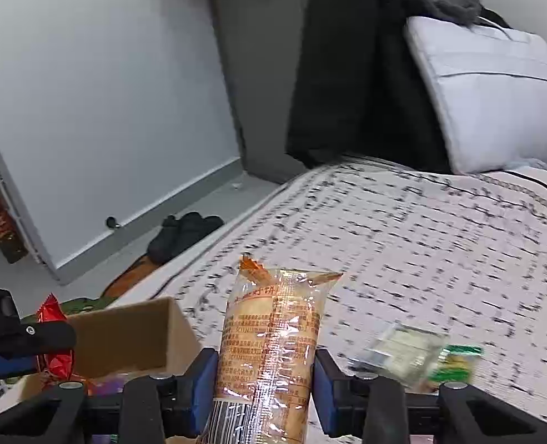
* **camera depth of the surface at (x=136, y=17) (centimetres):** 128.1
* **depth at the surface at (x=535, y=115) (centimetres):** 61.0
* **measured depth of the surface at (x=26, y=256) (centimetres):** 155.0
